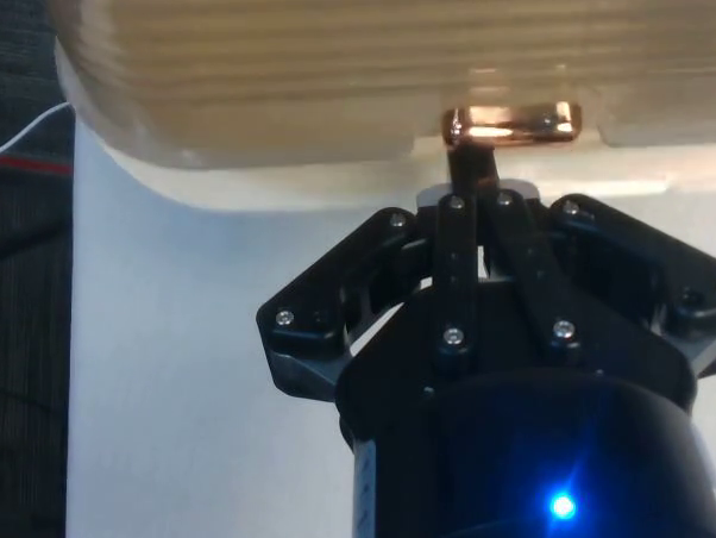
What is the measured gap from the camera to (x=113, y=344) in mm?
510

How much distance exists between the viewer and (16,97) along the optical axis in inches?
51.23

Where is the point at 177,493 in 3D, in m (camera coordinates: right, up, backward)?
(-0.131, -0.163, -0.529)

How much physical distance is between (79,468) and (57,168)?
92.2 centimetres

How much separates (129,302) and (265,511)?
17.9cm

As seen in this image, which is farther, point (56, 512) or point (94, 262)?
point (56, 512)

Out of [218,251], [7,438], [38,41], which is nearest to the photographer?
[218,251]

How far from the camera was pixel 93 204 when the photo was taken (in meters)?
0.491

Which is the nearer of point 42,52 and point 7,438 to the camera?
point 42,52

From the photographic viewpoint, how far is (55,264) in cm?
139.0

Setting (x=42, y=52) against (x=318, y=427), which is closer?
(x=318, y=427)

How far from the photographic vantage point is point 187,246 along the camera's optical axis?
1.613 ft

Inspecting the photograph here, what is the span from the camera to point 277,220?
19.00 inches

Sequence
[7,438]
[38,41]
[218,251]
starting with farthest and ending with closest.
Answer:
[7,438] > [38,41] > [218,251]

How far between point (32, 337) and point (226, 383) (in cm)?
106.3

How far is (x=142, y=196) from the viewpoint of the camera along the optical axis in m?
0.487

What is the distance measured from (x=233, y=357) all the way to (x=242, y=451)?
70 millimetres

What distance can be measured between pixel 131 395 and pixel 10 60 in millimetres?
1002

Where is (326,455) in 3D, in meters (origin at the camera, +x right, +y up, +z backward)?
(-0.022, -0.132, -0.513)

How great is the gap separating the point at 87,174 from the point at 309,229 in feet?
0.501

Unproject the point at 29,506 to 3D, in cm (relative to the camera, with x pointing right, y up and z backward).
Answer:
(-67.7, -48.9, -150.4)

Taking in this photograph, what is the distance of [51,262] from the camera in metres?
1.389

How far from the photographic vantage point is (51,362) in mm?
1431
